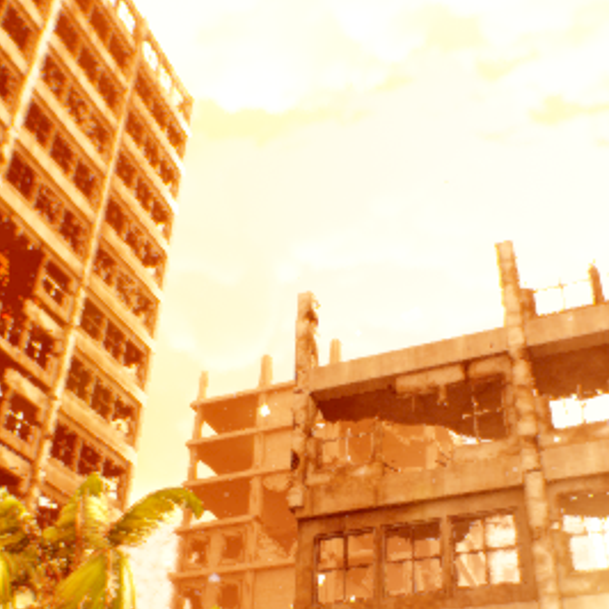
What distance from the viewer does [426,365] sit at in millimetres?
16180

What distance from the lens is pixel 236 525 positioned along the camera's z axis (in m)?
43.0

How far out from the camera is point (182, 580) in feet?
138

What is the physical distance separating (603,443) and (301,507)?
6.25 meters

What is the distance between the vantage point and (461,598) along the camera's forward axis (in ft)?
41.3

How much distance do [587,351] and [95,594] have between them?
11.7 meters

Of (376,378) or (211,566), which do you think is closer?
(376,378)

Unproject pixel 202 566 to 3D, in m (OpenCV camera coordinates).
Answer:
(-6.09, 15.86, 41.97)

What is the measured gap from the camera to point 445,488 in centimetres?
1404

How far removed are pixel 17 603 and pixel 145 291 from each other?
25294mm

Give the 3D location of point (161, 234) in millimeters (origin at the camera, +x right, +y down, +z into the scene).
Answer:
(-7052, -2957, 39234)

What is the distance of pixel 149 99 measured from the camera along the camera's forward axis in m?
42.3

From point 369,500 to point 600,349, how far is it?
19.6 feet

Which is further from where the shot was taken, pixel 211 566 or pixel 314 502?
pixel 211 566

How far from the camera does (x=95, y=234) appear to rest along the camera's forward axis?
109 feet

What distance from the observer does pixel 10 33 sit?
34678mm

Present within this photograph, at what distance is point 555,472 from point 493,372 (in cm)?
284

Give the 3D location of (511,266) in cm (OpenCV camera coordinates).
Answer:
(473, -68, 1690)

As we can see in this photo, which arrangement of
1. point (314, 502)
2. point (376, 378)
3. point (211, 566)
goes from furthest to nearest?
point (211, 566)
point (376, 378)
point (314, 502)

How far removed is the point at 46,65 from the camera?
117 feet

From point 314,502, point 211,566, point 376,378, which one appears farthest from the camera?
point 211,566

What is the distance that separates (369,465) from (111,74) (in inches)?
1153
